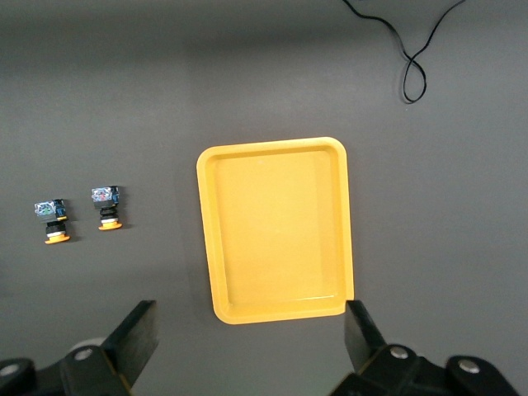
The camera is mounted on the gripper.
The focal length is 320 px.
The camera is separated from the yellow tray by 600 millimeters.
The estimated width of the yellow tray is 265 millimeters.
